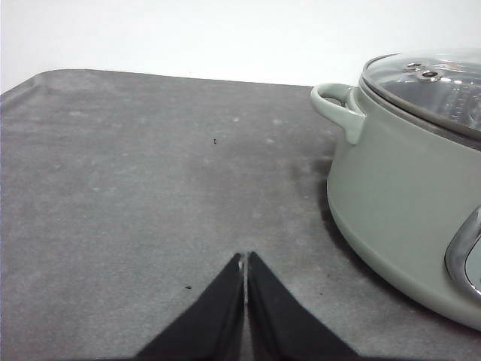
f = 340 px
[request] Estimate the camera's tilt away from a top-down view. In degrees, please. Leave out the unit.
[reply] 58
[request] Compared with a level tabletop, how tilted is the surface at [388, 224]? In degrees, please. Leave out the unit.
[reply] 89
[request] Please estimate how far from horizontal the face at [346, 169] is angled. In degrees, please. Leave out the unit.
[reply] 89
